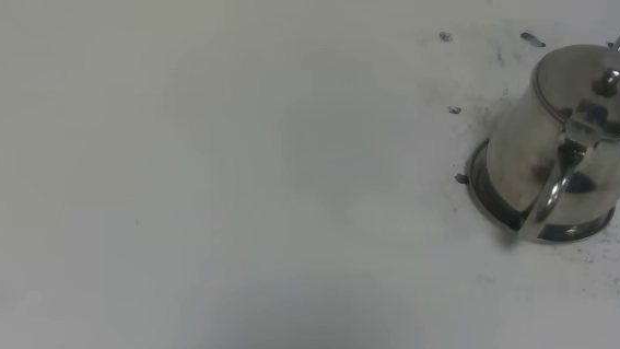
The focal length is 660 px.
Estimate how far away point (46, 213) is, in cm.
40.2
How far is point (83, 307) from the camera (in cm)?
37.0
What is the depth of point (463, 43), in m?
0.503
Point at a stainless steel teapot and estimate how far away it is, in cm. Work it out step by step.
Location: (548, 174)
Opposite edges: (546, 56), (546, 240)
Size in pixels = 240 - 56 = 184 px
Actual size: about 10.6 cm
Distance = focal length * actual size / size in pixels = 660 * 10.6 / 184 = 38.0 cm
